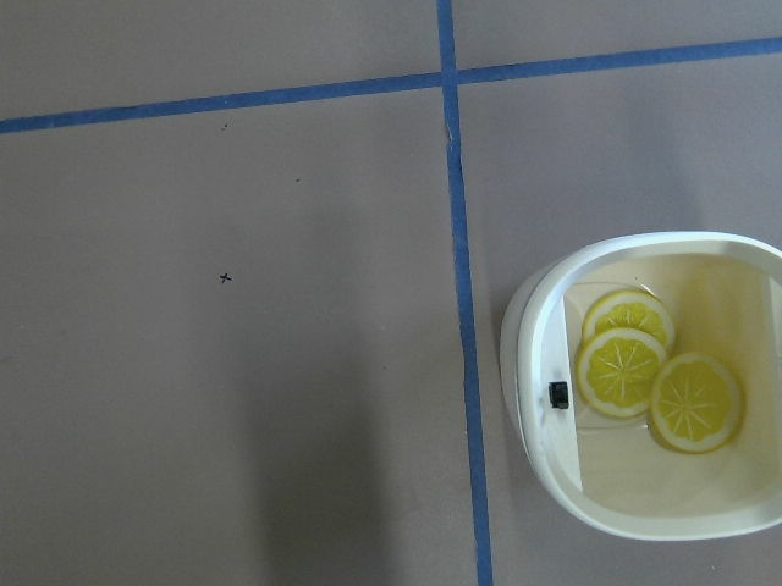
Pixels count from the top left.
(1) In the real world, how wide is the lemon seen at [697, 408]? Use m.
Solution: 0.06 metres.
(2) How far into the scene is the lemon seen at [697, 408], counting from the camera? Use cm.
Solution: 34 centimetres.
